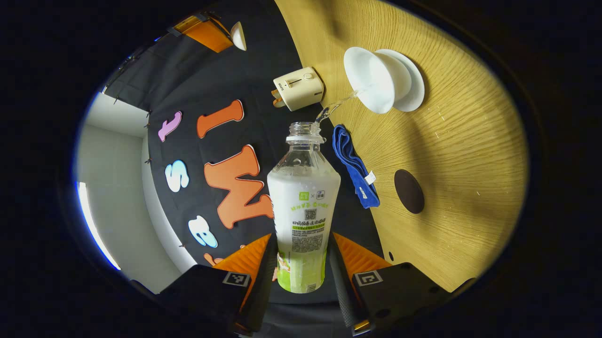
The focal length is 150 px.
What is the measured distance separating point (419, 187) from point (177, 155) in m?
1.123

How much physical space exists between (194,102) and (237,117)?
0.345 m

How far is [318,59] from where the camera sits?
0.330 meters

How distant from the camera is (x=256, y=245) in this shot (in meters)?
0.112

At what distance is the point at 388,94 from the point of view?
0.095m

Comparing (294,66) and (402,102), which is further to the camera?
(294,66)

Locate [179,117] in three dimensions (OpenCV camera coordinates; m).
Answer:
(-0.755, -0.384, 0.646)

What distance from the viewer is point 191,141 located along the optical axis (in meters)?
0.710

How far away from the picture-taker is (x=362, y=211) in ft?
1.947

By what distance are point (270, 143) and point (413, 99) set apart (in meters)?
0.607

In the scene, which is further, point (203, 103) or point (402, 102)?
point (203, 103)

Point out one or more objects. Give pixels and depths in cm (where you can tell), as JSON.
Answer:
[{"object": "dark round coaster", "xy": [409, 191], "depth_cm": 21.3}, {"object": "clear water bottle", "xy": [303, 188]}, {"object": "white teacup", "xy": [371, 84], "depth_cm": 11.5}]

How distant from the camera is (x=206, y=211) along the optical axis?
0.692 m

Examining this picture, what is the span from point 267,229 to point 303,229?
60.4 centimetres

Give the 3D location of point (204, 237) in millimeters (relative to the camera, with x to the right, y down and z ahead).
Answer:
(-610, 473, 720)

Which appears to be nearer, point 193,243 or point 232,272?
point 232,272

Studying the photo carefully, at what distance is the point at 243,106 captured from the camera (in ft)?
2.091

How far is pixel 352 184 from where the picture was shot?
0.607 meters
